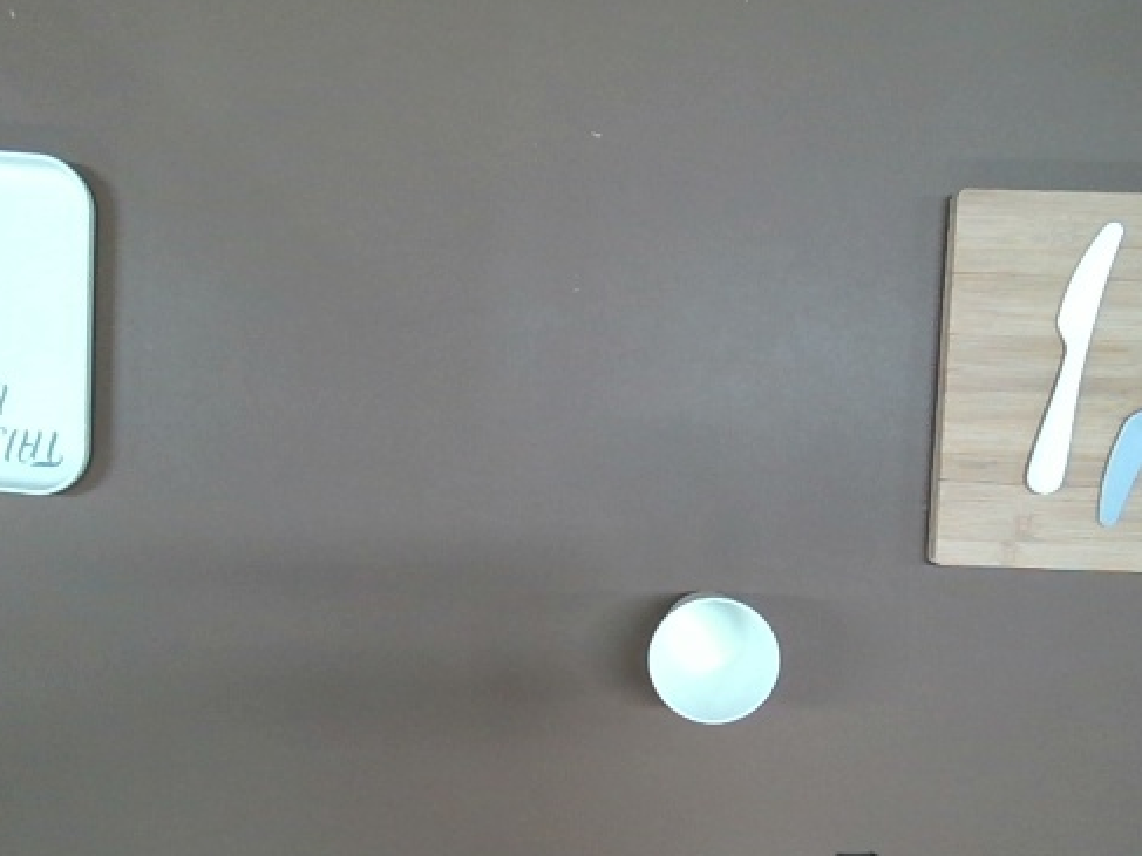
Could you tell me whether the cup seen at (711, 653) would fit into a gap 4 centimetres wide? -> No
